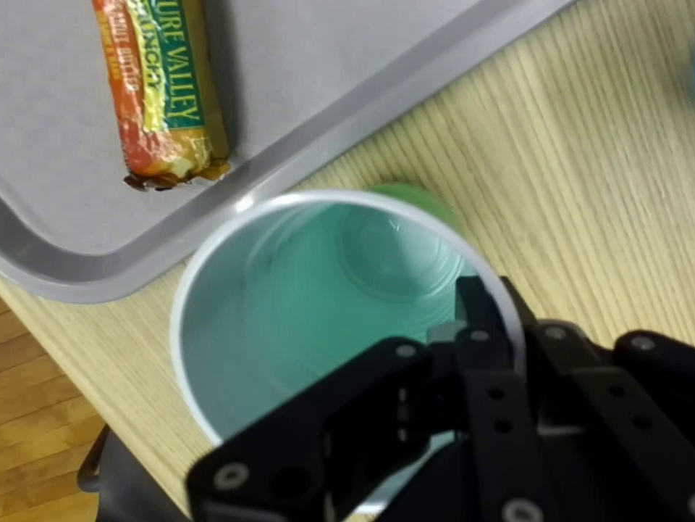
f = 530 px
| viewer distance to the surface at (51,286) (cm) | 27.1 |
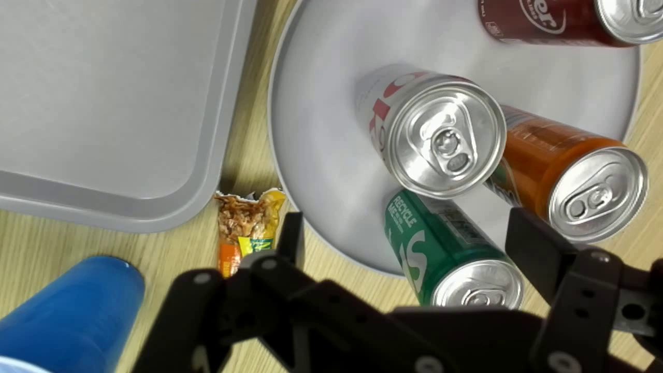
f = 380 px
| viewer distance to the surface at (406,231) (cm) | 24.8 |
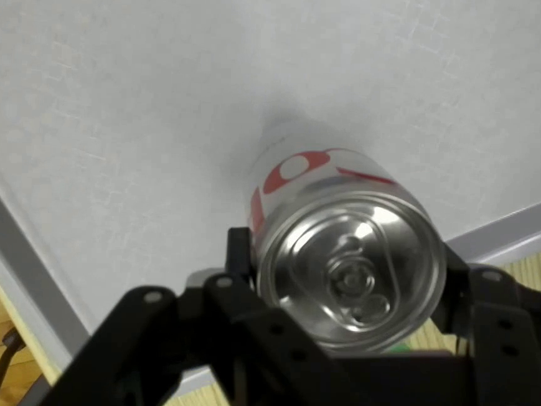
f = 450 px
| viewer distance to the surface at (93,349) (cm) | 9.4 |
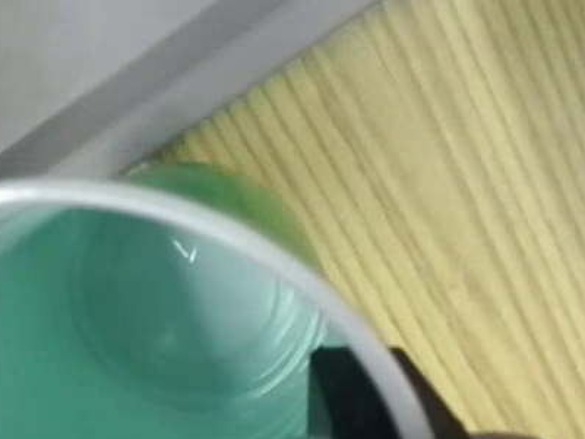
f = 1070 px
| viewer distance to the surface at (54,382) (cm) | 22.5 |
